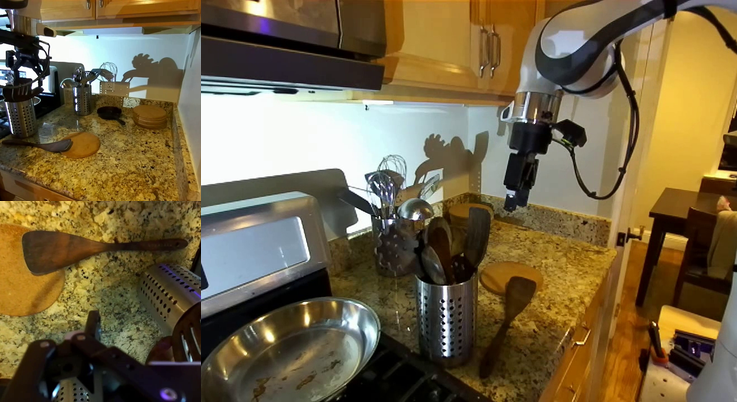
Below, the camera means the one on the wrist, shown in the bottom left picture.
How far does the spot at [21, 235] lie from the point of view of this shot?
14.4 inches

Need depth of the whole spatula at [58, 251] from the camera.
15.0 inches

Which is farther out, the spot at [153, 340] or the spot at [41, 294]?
The spot at [153, 340]

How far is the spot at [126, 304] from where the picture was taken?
18.4 inches

